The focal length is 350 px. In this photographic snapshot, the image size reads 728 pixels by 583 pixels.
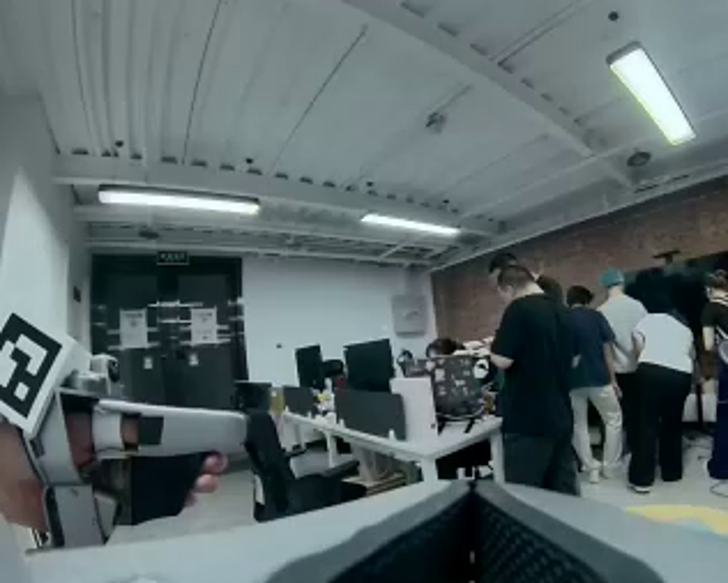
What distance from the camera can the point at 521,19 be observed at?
151.9cm

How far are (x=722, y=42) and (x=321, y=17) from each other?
2.45m

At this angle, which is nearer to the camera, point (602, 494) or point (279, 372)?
point (602, 494)

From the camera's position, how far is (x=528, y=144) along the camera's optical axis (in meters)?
2.75

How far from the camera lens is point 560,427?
1303mm

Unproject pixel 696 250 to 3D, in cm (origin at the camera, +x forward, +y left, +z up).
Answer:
(239.5, -318.6, 48.0)

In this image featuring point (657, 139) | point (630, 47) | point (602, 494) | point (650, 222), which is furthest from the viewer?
point (650, 222)

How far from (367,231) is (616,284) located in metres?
3.09

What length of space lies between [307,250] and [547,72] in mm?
3679

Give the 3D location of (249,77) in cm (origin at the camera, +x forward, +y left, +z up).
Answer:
(205.1, 75.8, 130.2)

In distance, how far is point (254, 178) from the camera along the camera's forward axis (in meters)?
3.19

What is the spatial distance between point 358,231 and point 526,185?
2.14 meters

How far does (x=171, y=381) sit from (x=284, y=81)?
12.163ft

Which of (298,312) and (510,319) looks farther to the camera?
(298,312)

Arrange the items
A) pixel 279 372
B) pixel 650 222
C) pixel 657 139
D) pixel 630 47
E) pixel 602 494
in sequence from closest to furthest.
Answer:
pixel 630 47, pixel 602 494, pixel 657 139, pixel 650 222, pixel 279 372

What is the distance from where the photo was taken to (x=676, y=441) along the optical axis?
1.60m

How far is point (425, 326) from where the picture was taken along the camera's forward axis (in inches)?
215.20

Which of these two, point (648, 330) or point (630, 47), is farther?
point (648, 330)

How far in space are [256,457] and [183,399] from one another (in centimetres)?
291.7

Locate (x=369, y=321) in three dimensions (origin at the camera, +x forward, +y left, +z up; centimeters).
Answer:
(555.4, -8.1, -46.8)

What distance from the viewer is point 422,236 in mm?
4878

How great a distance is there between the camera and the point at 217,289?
474.8 centimetres

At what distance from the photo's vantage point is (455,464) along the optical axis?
201.7cm
